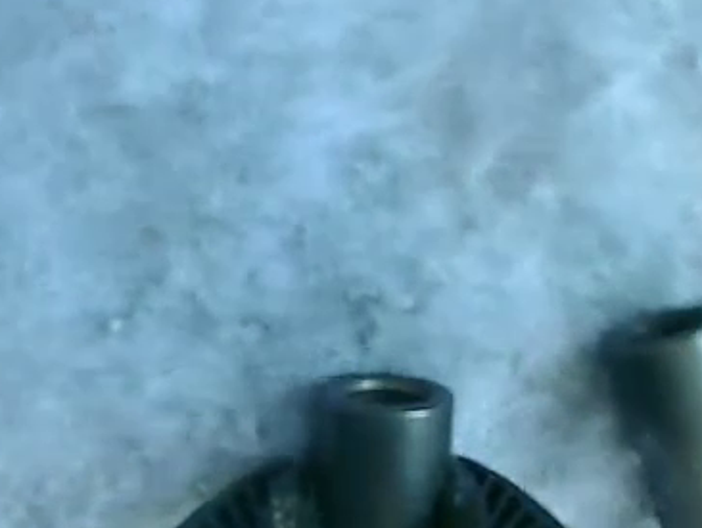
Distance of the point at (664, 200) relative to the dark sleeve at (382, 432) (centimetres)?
About 5.4 centimetres apart.

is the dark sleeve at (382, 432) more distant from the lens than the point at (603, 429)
no

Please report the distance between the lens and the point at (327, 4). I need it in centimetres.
Depth: 11.3 centimetres.

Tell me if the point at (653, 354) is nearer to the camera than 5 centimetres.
no

